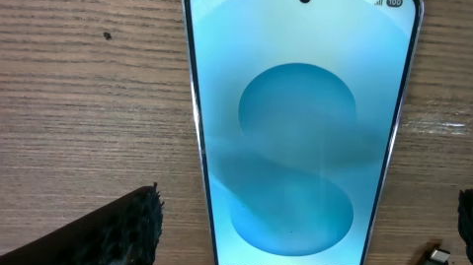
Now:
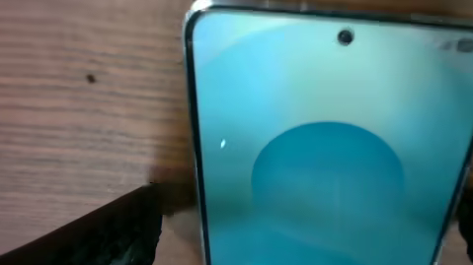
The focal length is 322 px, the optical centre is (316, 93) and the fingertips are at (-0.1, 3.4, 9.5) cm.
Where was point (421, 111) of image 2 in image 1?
[364, 54]
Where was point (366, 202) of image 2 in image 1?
[328, 128]
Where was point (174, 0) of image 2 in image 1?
out of view
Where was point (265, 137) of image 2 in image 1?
[248, 77]
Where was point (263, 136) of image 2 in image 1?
[247, 76]
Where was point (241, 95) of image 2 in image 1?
[229, 44]
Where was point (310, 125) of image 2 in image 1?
[282, 66]
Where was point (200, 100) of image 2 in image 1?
[197, 50]
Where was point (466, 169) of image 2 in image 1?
[401, 99]
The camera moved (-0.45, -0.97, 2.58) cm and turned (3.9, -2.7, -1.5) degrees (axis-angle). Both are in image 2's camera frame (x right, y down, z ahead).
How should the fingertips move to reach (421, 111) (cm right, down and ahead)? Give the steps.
Same point in image 1: (364, 54)
Lens distortion: small
Corrected for the turn = (364, 54) rotated by (-3.9, 2.7, 1.5) degrees = (380, 77)
Disparity in x = 380 - 421 = -41 px
Pixels from centre = 380 - 316 = 64 px
Depth = (focal length · move right - pixels from centre · move ahead) / disparity = (322 · (-0.45) - 64 · 2.58) / (-41) = (-144.9 - 165.12) / (-41) = -310.02 / (-41) = 7.6 cm
Right of the camera = (x - centre x) · depth / focal length = (421 - 316) · 7.6 / 322 = 2.5 cm
Down from the camera = (y - centre y) · depth / focal length = (111 - 93) · 7.6 / 322 = 0.4 cm
Offset = (right, down, depth) - fingertips = (2.5, 0.4, 7.6) - (-0.1, 3.4, 9.5) = (2.6, -3.0, -1.9) cm
Between the fingers? no
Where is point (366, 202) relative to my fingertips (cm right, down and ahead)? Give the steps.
Same point in image 1: (328, 128)
Lens distortion: small
Corrected for the turn = (328, 128) rotated by (-3.9, 2.7, 1.5) degrees = (342, 151)
Disparity in y = 151 - 202 = -51 px
Pixels from centre = 151 - 93 = 58 px
Depth = (focal length · move down - pixels from centre · move ahead) / disparity = (322 · (-0.97) - 58 · 2.58) / (-51) = (-312.34 - 149.64) / (-51) = -461.98 / (-51) = 9.1 cm
Right of the camera = (x - centre x) · depth / focal length = (366 - 316) · 9.1 / 322 = 1.4 cm
Down from the camera = (y - centre y) · depth / focal length = (202 - 93) · 9.1 / 322 = 3.1 cm
Offset = (right, down, depth) - fingertips = (1.4, 3.1, 9.1) - (-0.1, 3.4, 9.5) = (1.5, -0.3, -0.4) cm
Between the fingers? yes
